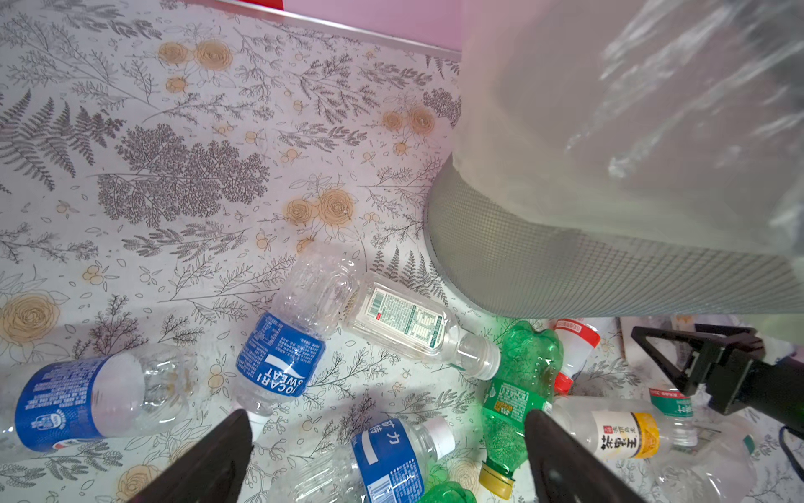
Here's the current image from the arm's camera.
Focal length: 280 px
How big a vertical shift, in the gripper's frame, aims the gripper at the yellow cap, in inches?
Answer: Down 8.2 inches
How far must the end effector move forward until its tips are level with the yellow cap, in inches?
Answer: Around 3.7 inches
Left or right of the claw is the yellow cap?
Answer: Right
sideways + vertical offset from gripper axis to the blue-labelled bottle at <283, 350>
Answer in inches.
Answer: Left 3.3 inches, down 2.8 inches
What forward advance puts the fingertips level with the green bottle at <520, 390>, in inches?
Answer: Around 5.4 inches
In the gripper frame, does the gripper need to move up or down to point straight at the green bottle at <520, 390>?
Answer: Down
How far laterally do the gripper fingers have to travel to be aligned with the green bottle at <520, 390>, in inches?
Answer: Right 5.2 inches
